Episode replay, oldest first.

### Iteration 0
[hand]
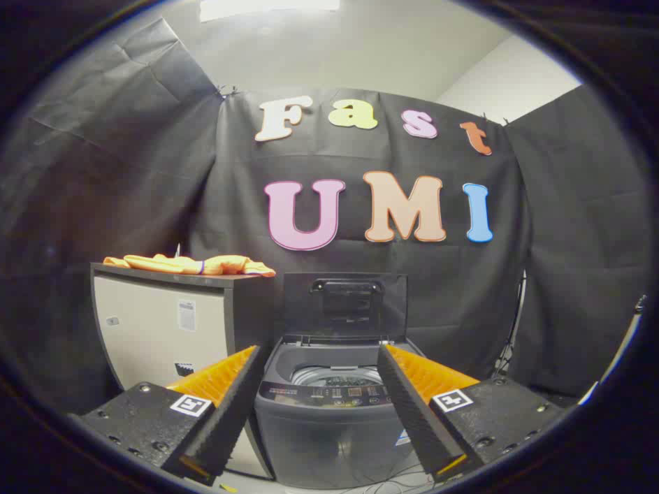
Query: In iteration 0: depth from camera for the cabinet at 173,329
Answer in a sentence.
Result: The distance between the lens and the cabinet at 173,329 is 0.298m.

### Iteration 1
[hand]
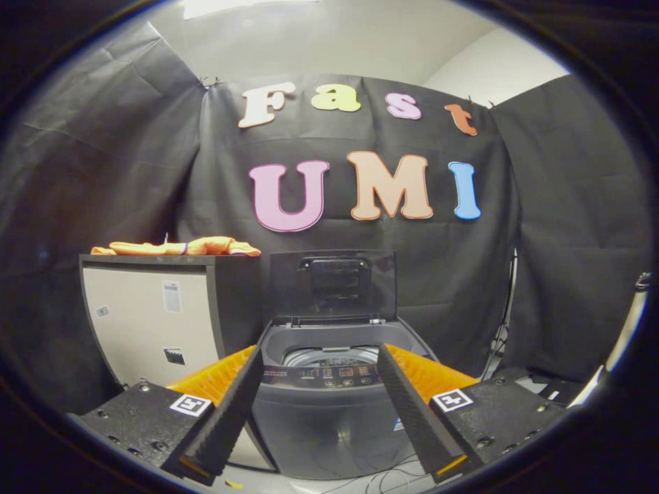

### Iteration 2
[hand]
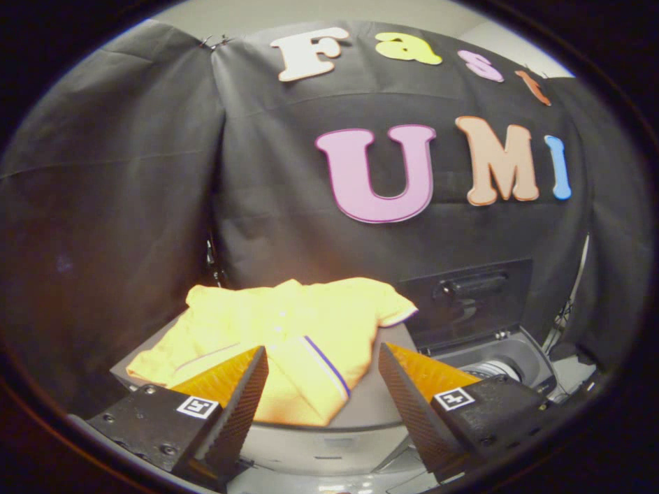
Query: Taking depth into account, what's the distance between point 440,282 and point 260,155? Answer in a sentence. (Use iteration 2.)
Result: The direct distance between point 440,282 and point 260,155 works out to 0.585m.
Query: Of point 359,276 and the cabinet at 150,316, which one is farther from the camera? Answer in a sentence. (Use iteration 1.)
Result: Depth comparison of the cabinet at 150,316 and point 359,276: the farther is point 359,276.
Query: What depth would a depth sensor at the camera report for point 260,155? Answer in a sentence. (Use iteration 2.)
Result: Measured from the camera, point 260,155 is 0.585m away.
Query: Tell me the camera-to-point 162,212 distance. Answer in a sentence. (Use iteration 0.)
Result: Point 162,212 lies at roughly 0.653m from the camera.
